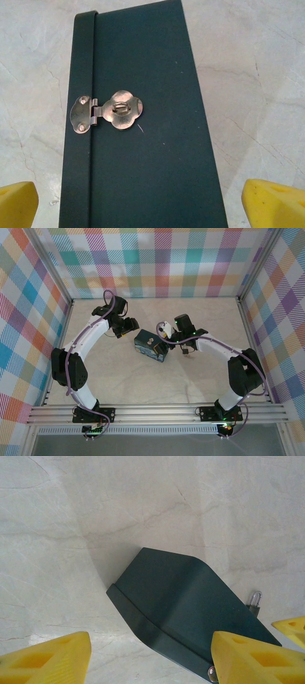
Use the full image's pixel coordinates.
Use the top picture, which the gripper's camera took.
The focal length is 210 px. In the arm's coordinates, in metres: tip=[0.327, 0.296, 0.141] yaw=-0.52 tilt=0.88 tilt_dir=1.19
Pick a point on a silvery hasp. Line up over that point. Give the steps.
Silvery hasp: at (110, 112)
Going straight down, the gripper lands at: (141, 192)
Offset right in the image: about -0.017 m
Offset up in the image: about 0.041 m
Image right, in the arm's axes = (cos(yaw), sin(yaw)) = (cos(-0.52), sin(-0.52)) = (0.868, -0.497)
Image up, in the arm's axes = (-sin(yaw), cos(yaw)) = (0.497, 0.868)
Move = offset right * image right + offset up * image up = -0.017 * (0.868, -0.497) + 0.041 * (0.497, 0.868) = (0.006, 0.044) m
New position = tip + move = (0.327, 0.296) + (0.006, 0.044) = (0.333, 0.340) m
Distance to move = sqrt(0.006^2 + 0.044^2) = 0.044 m
Lined up to begin with (within 0.02 m)? 0.044 >= 0.02, so no
